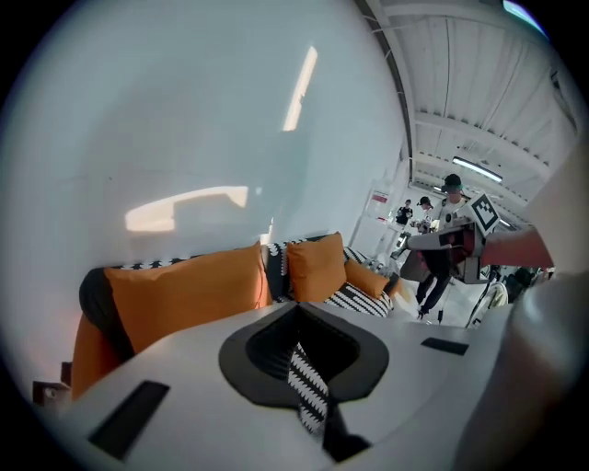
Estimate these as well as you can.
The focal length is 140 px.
Q: How far away does point 249,114 sit from the point where this was shot? Say it as you would aloud.
A: sixteen inches
Q: Depth estimate for point 305,289, please. Say it as you would aloud.
A: twenty-seven inches
Q: What distance separates point 288,228 from the camera? Say it as you would aloud.
A: thirty-one inches
Q: What is the direct line distance between point 206,201 and point 190,202? Say it as you would aloud.
A: two inches
Q: depth from camera for point 232,129
Say it as you would aloud.
A: fifteen inches
Q: What's the distance to point 190,202 from the camera position? Say it as you would aloud.
A: sixteen inches
